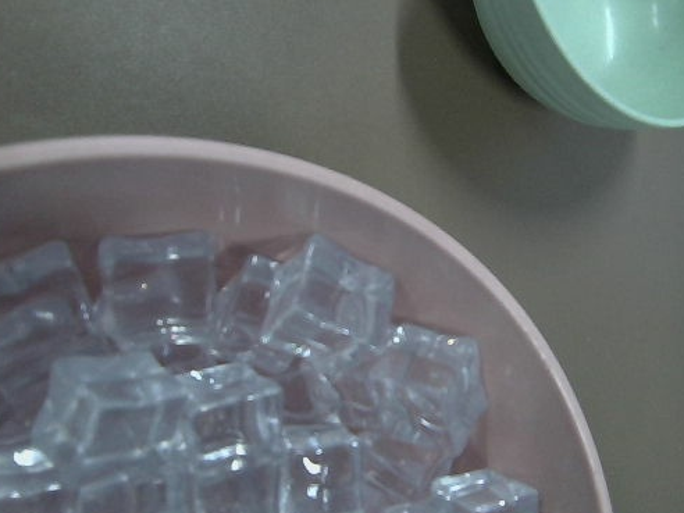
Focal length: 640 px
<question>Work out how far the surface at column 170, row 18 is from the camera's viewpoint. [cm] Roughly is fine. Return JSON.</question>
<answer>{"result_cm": 21}</answer>
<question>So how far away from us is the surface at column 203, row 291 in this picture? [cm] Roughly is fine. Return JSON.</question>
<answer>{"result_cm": 17}</answer>
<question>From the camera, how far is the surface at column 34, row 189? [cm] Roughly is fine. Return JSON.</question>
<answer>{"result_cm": 15}</answer>
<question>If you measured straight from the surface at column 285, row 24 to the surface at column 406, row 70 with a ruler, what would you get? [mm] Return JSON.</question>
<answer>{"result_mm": 51}</answer>
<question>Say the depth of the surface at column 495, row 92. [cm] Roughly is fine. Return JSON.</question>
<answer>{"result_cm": 27}</answer>
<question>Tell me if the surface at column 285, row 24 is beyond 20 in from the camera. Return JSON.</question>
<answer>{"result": false}</answer>
